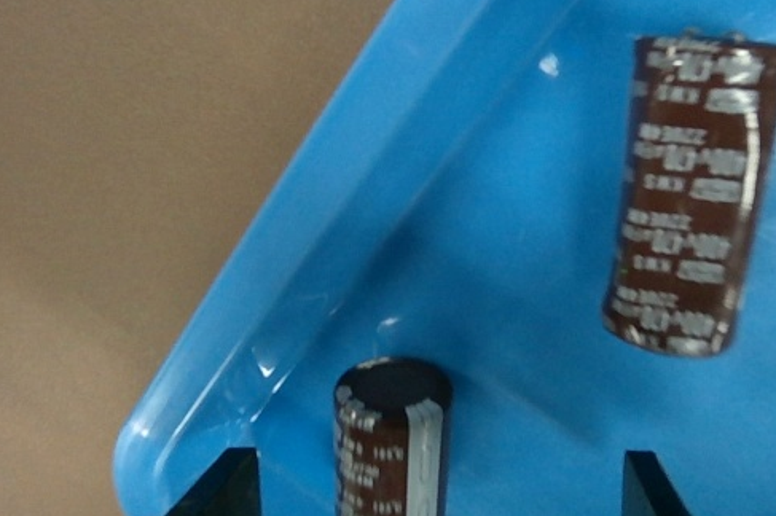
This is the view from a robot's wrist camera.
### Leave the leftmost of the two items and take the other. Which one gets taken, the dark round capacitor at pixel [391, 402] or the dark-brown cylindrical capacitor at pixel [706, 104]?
the dark-brown cylindrical capacitor

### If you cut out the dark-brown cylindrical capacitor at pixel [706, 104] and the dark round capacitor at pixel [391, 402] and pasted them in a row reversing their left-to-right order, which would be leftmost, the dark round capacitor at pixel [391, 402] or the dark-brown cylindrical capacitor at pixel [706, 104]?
the dark-brown cylindrical capacitor

